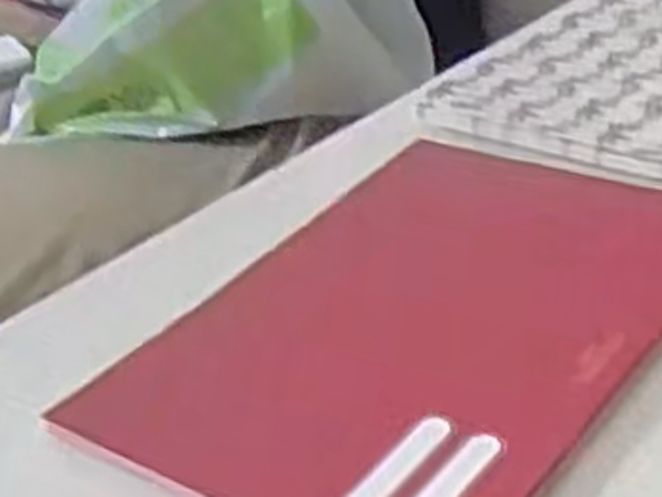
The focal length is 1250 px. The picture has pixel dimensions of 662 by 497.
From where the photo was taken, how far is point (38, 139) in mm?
986

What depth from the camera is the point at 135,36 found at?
89.8cm

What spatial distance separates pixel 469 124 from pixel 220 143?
1.109ft

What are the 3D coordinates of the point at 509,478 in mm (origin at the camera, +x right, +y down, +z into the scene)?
(59, 75, 422)

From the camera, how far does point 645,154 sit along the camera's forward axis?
586 millimetres

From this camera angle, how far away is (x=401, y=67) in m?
0.929

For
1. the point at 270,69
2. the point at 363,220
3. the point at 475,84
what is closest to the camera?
the point at 363,220

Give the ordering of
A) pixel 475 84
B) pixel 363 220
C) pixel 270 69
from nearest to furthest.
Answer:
pixel 363 220 < pixel 475 84 < pixel 270 69

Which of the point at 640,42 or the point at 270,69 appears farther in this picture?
the point at 270,69

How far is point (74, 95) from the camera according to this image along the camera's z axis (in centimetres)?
97.9

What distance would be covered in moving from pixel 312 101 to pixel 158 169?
12.5 cm

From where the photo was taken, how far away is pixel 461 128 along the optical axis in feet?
2.100

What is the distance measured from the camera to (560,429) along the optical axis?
0.441m

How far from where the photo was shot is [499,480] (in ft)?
1.381

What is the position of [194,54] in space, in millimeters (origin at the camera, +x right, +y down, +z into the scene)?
(-100, -142, 903)

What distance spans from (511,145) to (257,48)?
328 millimetres

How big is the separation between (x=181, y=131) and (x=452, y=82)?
0.323 meters

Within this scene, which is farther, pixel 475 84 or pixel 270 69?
pixel 270 69

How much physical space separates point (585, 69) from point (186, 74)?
1.105ft

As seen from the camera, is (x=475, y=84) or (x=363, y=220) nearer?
(x=363, y=220)

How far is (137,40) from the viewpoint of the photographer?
0.899 metres

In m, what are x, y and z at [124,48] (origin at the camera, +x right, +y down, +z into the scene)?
(-0.151, -0.146, 0.902)

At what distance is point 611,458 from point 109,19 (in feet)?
1.929
